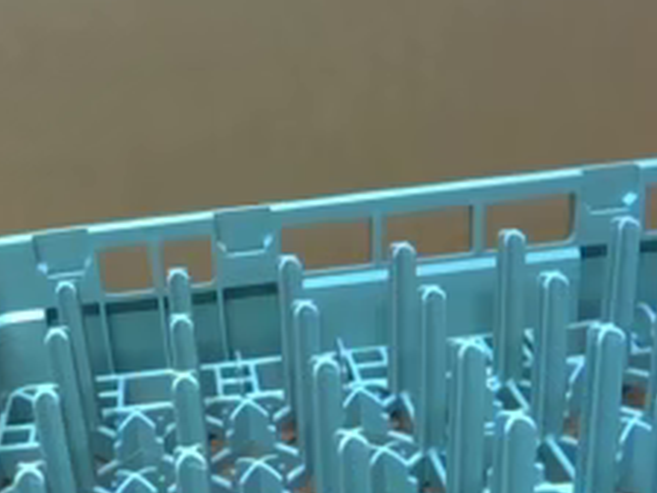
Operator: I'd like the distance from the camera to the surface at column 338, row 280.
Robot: 495 mm.
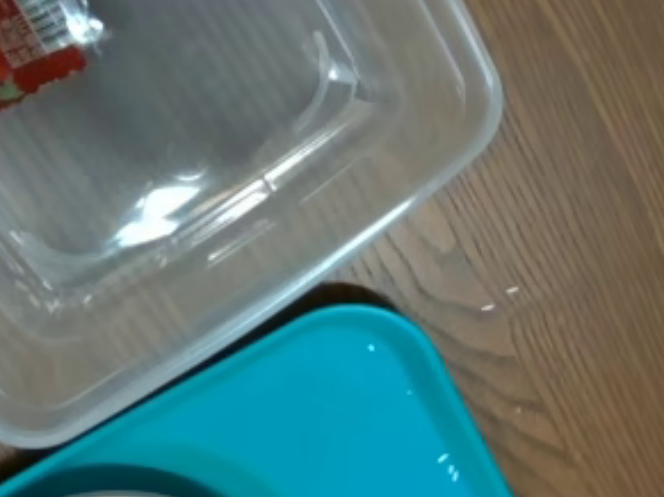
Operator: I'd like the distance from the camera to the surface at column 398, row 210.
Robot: 330 mm.
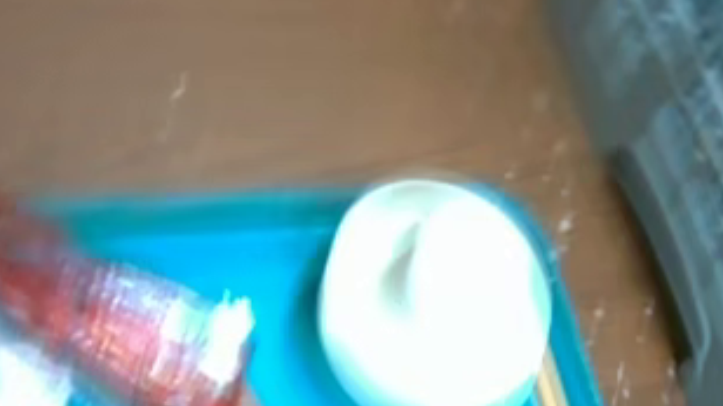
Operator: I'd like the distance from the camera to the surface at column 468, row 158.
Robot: 489 mm.
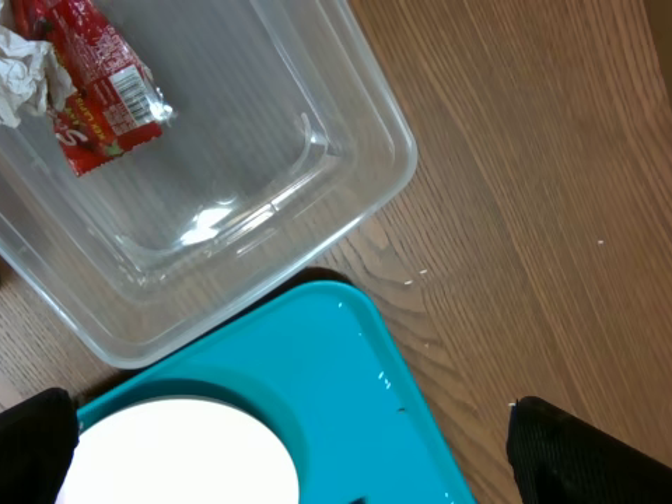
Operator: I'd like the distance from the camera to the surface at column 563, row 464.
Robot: 81 mm.
